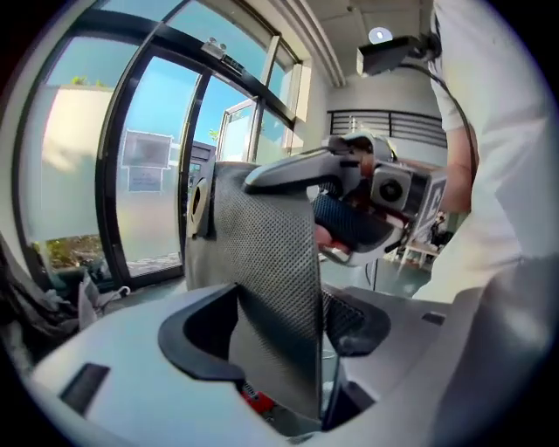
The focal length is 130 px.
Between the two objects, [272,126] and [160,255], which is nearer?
[160,255]

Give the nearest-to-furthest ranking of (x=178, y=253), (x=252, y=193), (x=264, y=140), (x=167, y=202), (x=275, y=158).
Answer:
(x=252, y=193) → (x=167, y=202) → (x=178, y=253) → (x=264, y=140) → (x=275, y=158)

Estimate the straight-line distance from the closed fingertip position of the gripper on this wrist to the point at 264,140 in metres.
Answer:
2.183

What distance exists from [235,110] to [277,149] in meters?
0.932

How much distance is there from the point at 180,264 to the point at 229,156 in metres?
1.575

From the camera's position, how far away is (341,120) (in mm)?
2623

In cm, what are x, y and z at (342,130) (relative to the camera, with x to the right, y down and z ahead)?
(156.9, -229.1, 267.5)

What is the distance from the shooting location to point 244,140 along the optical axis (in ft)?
5.198

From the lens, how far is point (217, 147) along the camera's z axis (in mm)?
1785

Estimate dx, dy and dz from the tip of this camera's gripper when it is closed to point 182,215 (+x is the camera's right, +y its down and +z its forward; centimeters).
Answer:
(-96.7, -13.4, 102.8)

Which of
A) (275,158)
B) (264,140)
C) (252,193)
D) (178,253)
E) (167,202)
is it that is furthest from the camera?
(275,158)

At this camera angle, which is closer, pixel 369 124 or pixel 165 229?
pixel 165 229

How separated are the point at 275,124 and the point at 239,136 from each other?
0.733 m

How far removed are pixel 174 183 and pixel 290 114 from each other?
217.6 cm

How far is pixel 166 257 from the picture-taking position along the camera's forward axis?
43.58 inches

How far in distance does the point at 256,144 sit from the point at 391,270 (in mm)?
3104

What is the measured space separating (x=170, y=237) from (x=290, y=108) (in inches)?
110.19

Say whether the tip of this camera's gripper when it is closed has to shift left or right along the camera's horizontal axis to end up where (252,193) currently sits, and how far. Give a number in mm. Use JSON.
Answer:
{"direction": "left", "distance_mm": 30}

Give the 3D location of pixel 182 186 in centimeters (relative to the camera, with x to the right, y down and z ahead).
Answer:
(-92.0, -35.2, 106.8)

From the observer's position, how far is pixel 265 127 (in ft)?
5.828

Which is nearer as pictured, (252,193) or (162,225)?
(252,193)

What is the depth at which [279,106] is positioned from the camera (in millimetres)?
1711

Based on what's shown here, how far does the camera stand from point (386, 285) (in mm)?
1499

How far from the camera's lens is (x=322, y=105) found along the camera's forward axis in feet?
7.812

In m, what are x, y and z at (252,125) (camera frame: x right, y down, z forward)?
(-0.347, -1.306, 1.502)

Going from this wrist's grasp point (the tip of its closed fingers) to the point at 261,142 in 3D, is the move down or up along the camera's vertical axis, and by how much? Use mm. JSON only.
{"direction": "up", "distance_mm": 1270}

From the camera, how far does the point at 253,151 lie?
161.9 cm
